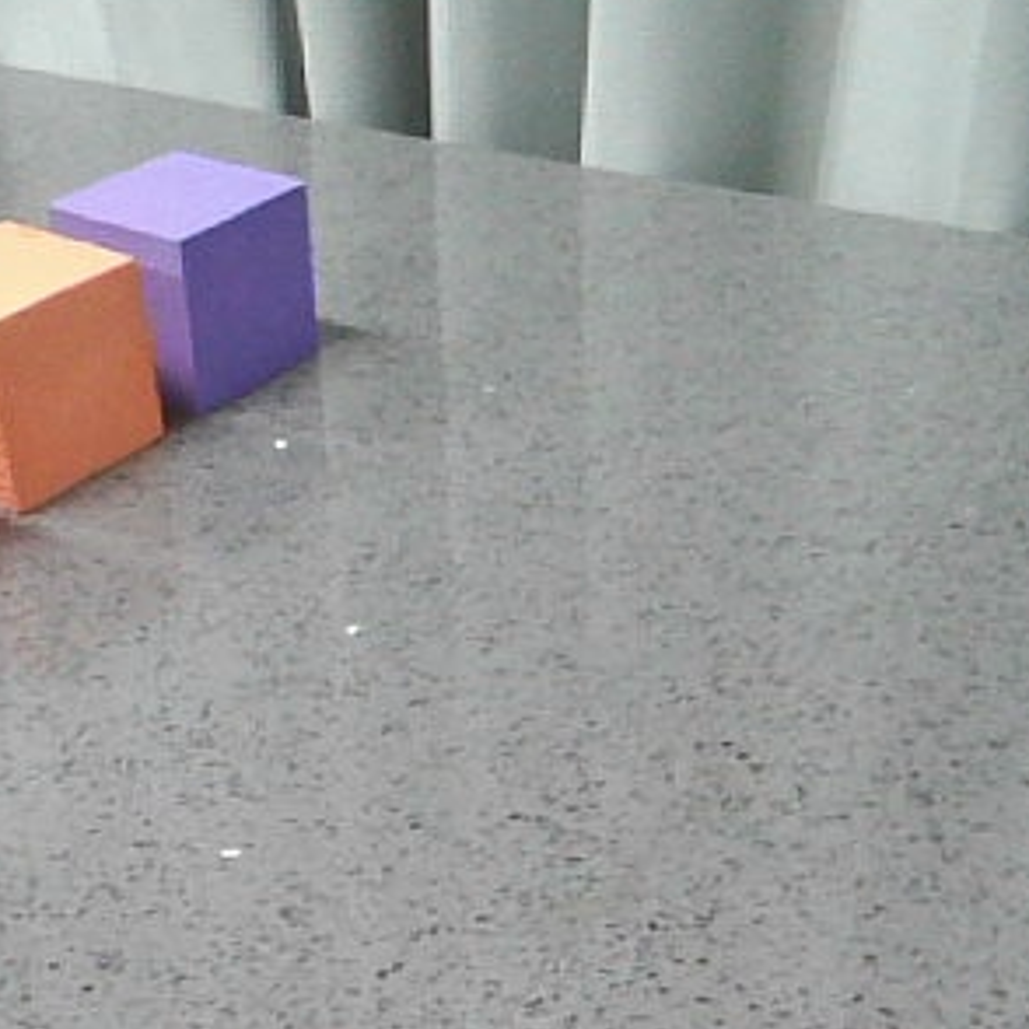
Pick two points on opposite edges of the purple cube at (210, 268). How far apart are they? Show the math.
Real span ≈ 8.1 cm
Opposite edges: (156, 159), (265, 379)
Span in the image = sqrt((265 - 156)^2 + (379 - 159)^2) = 246 px
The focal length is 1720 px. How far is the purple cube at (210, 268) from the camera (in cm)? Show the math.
Distance from the camera = focal length * real span / span in the image = 1720 * 8.1 / 246 = 56.6 cm
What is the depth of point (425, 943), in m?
0.359
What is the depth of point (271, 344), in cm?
57.6
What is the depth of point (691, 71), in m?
0.696
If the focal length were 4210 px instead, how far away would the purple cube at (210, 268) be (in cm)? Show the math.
Distance from the camera = focal length * real span / span in the image = 4210 * 8.1 / 246 = 138.6 cm
